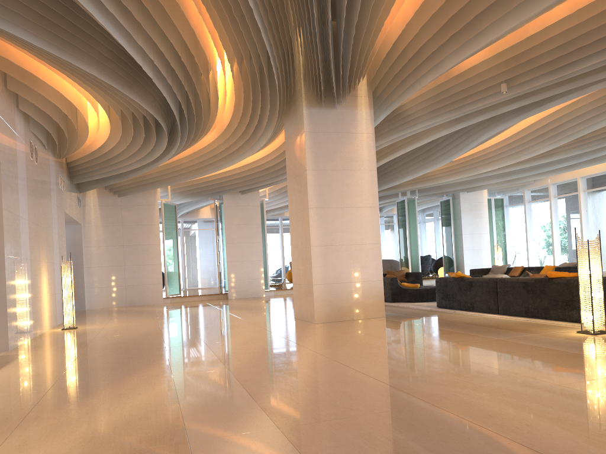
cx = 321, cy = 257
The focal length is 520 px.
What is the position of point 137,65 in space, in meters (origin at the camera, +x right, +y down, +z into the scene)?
(-2.61, -2.73, 7.46)

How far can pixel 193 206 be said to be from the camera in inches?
822

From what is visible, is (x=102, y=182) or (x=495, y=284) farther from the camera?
(x=102, y=182)

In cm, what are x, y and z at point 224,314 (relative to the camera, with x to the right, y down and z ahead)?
(-207, 124, 1127)

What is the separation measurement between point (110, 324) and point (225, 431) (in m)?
8.35

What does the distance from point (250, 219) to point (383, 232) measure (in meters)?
11.5

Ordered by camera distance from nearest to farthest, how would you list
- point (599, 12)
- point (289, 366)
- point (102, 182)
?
point (289, 366) < point (599, 12) < point (102, 182)

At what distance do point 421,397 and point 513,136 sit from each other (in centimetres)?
1137

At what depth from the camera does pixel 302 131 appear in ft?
28.3

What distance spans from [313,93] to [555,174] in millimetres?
11643

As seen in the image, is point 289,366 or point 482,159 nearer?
point 289,366

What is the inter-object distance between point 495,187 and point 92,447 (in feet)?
61.6

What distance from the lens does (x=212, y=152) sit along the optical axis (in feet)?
41.8

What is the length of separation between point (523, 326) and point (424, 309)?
3.19 metres

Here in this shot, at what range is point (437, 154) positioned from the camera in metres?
13.9

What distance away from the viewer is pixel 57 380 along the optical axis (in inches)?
189

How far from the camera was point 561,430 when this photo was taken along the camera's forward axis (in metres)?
2.70

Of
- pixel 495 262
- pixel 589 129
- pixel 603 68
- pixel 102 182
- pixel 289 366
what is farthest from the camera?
pixel 495 262

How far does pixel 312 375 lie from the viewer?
4.41 meters

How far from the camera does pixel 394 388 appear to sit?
381cm

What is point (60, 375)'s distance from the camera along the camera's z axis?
507cm

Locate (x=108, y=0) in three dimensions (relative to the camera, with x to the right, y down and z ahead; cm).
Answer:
(-211, -254, 520)

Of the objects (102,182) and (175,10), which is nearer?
(175,10)
